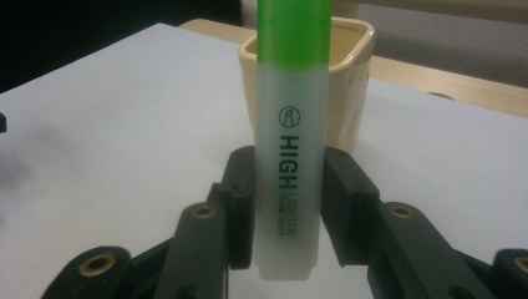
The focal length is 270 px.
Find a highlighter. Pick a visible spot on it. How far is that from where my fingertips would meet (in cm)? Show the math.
Where the fingertips would meet: at (285, 165), depth ≈ 11.2 cm
Highlighter: at (294, 20), depth ≈ 7.8 cm
Ahead = object depth − fingertip depth = 7.8 − 11.2 = -3.4 cm
Right of the fingertips ≈ 0.0 cm
Down from the fingertips ≈ -4.4 cm
Total distance = √(ahead² + right² + down²) = √((-3.4)² + 0.0² + (-4.4)²) = 5.6 cm
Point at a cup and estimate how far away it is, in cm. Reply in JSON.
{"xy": [353, 31], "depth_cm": 21.0}
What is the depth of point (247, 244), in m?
0.074
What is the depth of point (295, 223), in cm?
9.0
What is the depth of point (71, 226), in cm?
23.6
